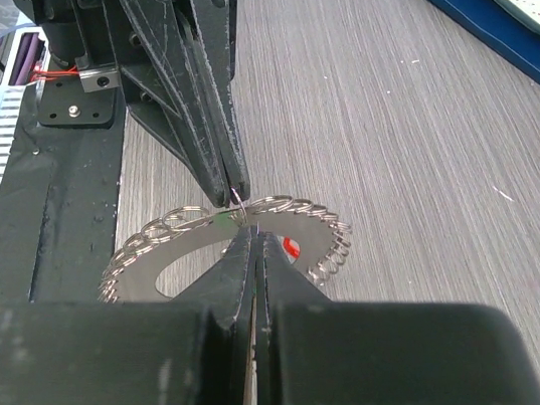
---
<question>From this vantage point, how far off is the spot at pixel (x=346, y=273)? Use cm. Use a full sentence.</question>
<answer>The camera sees the spot at pixel (x=346, y=273) at a depth of 33.9 cm.</answer>
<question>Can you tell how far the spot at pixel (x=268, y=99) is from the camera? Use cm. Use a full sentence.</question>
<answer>Along the camera's viewing axis, the spot at pixel (x=268, y=99) is 41.7 cm out.</answer>
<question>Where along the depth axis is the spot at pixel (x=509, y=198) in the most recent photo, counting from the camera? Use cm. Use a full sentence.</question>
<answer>Looking through the camera, the spot at pixel (x=509, y=198) in the most recent photo is about 39.2 cm away.</answer>
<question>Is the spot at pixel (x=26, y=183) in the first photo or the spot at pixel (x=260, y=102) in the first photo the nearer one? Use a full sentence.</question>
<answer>From the camera's viewpoint, the closer of the spot at pixel (x=26, y=183) in the first photo and the spot at pixel (x=260, y=102) in the first photo is the spot at pixel (x=26, y=183) in the first photo.</answer>
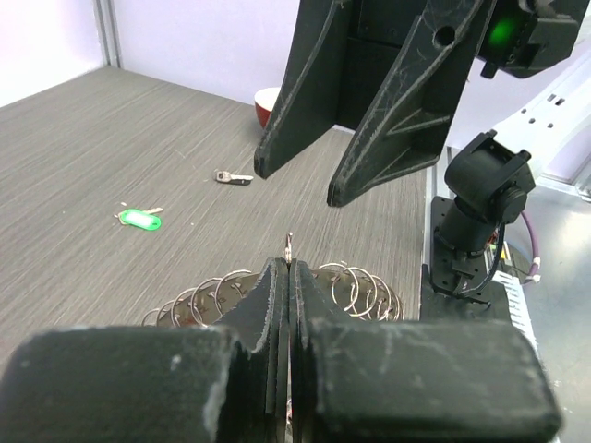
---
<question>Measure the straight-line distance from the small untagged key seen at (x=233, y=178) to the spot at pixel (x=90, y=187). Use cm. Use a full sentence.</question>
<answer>The real-world distance between the small untagged key seen at (x=233, y=178) and the spot at pixel (x=90, y=187) is approximately 18.7 cm.</answer>
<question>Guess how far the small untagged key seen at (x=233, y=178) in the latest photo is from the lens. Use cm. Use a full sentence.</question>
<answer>Measured from the camera, the small untagged key seen at (x=233, y=178) in the latest photo is 52.9 cm away.</answer>
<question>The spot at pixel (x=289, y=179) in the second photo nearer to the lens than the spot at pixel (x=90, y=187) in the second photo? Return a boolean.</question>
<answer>False</answer>
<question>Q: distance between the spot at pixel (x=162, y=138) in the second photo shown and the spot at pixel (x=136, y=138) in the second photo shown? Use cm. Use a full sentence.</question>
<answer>distance from the spot at pixel (x=162, y=138) in the second photo shown to the spot at pixel (x=136, y=138) in the second photo shown is roughly 3.9 cm</answer>
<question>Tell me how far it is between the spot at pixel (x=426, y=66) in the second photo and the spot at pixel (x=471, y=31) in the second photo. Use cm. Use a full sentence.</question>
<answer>The distance separating the spot at pixel (x=426, y=66) in the second photo and the spot at pixel (x=471, y=31) in the second photo is roughly 2.4 cm.</answer>
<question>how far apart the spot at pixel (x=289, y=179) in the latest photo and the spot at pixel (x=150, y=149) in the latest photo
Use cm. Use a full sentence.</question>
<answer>The vector from the spot at pixel (x=289, y=179) in the latest photo to the spot at pixel (x=150, y=149) in the latest photo has a length of 22.2 cm.</answer>
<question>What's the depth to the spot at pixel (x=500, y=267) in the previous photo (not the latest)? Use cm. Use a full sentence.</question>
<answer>The estimated depth of the spot at pixel (x=500, y=267) in the previous photo (not the latest) from the camera is 35.7 cm.</answer>
